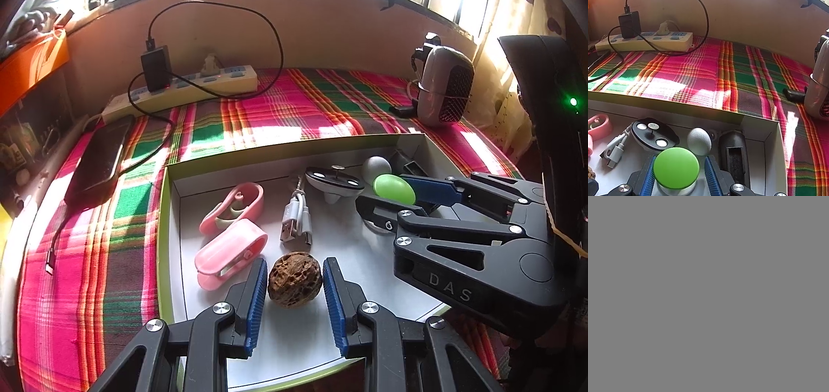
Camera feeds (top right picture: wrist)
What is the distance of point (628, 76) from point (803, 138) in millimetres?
286

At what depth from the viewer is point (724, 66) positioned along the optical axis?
0.915 ft

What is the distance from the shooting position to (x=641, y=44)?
302 millimetres

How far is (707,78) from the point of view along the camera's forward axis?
24.0 cm

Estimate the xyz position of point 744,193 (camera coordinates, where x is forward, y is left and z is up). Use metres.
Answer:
(0.070, -0.023, -0.051)

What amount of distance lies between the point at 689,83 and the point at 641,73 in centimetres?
8.5

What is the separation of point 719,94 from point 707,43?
0.682ft

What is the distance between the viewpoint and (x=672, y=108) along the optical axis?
141mm

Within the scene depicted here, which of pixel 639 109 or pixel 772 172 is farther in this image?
pixel 639 109

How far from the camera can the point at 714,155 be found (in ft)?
0.450

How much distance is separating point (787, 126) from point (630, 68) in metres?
0.275

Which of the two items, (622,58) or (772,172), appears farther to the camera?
(622,58)

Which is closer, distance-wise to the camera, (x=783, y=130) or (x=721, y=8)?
(x=783, y=130)

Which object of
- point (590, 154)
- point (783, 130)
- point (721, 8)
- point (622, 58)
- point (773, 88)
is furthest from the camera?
point (721, 8)

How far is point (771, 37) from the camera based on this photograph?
374 mm

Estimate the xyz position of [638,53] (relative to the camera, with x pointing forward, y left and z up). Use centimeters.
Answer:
(29.8, 14.9, 10.4)

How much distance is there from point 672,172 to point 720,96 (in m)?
0.133

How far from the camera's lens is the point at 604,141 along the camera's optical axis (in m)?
0.128

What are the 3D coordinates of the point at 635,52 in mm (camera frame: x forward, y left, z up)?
(305, 162, 110)

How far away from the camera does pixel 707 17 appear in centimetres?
36.1

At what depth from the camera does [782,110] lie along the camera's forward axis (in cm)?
20.8

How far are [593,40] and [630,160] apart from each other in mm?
538

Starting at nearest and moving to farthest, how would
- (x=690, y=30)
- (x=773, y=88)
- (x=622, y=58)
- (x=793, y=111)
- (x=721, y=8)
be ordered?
(x=793, y=111) → (x=773, y=88) → (x=622, y=58) → (x=721, y=8) → (x=690, y=30)
